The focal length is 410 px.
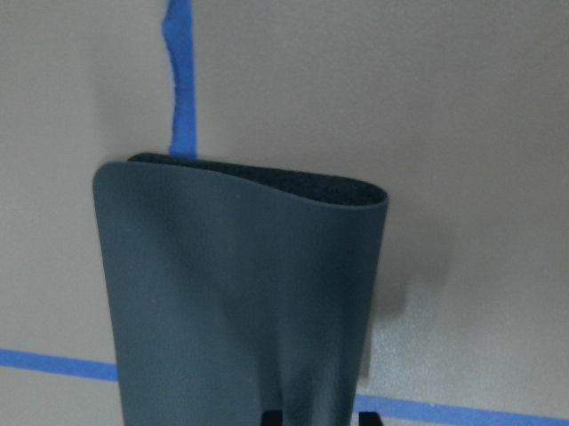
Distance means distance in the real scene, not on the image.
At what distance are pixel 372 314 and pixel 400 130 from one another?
0.07m

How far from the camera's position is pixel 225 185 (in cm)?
13.8

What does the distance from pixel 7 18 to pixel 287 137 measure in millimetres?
99

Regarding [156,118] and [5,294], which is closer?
[156,118]

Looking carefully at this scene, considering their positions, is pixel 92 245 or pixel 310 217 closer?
pixel 310 217

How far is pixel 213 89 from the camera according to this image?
13.3cm

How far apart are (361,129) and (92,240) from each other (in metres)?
0.11

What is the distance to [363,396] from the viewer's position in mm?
172

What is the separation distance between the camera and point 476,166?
13.2cm

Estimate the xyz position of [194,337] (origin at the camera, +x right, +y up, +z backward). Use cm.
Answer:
(-3.6, -5.0, -16.3)

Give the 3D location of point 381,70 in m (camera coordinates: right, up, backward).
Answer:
(0.030, 0.043, -0.125)

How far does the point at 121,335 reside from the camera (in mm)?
170

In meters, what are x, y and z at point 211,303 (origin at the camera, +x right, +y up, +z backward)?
(-0.028, -0.035, -0.156)

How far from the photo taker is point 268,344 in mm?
152

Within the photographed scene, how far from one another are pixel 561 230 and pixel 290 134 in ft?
0.31

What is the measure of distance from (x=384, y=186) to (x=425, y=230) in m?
0.02

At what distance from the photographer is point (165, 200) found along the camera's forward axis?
0.472 feet

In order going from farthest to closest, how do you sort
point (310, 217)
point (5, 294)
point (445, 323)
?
point (5, 294) > point (445, 323) > point (310, 217)

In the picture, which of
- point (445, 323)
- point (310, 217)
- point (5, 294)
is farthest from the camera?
point (5, 294)

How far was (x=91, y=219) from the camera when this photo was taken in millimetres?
157

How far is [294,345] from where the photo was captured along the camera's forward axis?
0.15 m

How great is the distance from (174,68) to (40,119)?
5.4cm
